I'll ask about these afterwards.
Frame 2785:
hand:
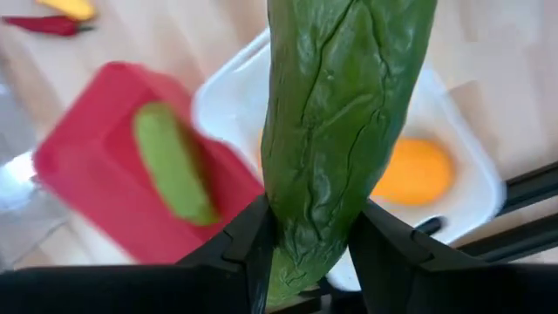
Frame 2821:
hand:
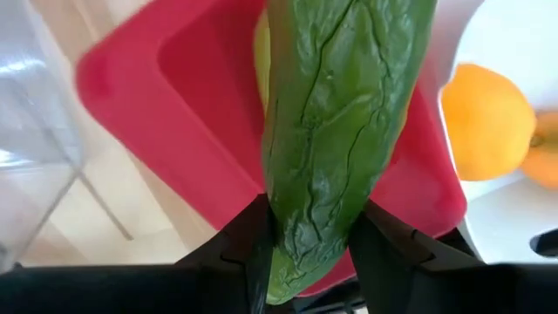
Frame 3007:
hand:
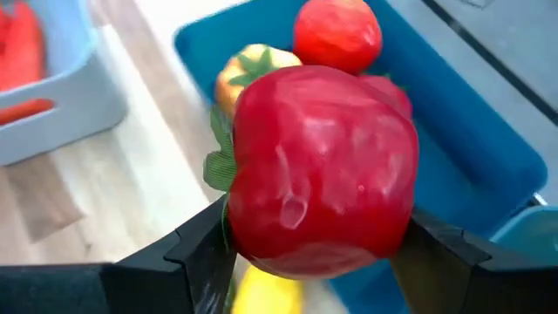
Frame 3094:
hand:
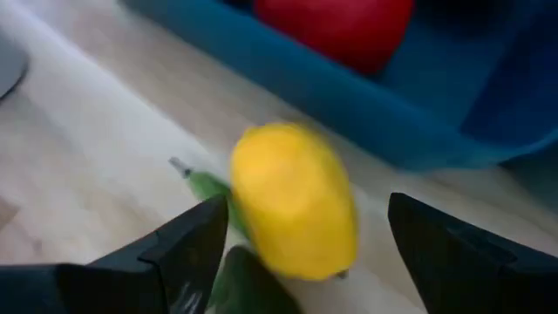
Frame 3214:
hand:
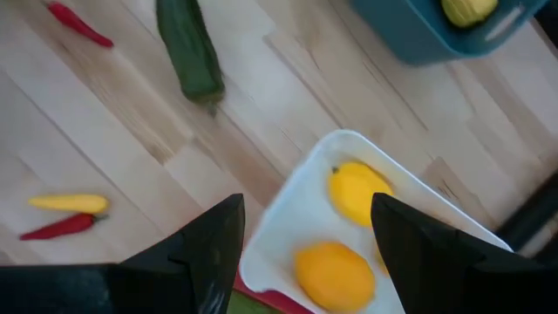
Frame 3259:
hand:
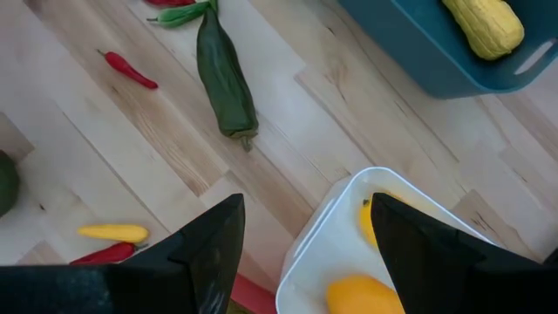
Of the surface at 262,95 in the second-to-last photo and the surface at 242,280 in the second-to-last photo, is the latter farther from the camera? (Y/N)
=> N
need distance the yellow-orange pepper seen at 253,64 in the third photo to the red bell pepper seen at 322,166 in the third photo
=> 7 inches
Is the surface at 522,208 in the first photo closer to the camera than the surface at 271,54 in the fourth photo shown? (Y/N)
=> N
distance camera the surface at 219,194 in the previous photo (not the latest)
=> 11 inches
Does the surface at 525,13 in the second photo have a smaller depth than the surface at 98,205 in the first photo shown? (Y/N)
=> Y
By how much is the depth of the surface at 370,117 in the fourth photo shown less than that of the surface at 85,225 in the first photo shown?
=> 8 inches
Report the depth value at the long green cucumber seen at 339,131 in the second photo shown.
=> 3 inches
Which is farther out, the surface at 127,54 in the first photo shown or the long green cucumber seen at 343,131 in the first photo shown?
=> The surface at 127,54 in the first photo shown
